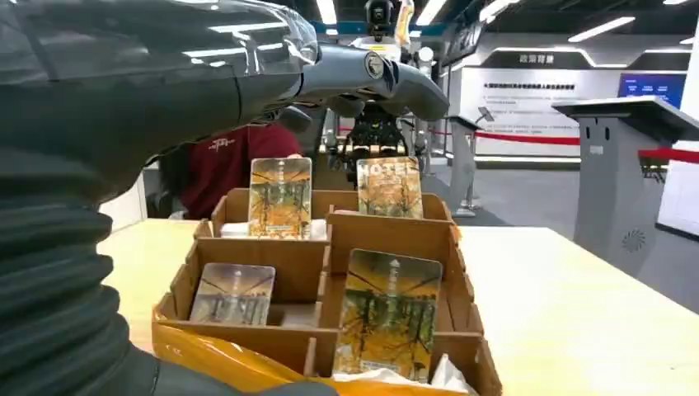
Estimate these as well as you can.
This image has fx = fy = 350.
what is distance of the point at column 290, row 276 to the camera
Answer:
270mm
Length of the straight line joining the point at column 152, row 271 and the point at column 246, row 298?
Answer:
276mm
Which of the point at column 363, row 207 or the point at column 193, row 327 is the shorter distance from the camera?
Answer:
The point at column 193, row 327
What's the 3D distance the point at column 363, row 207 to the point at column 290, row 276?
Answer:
91mm
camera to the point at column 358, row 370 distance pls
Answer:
197mm
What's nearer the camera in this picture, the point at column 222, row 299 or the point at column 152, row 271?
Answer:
The point at column 222, row 299
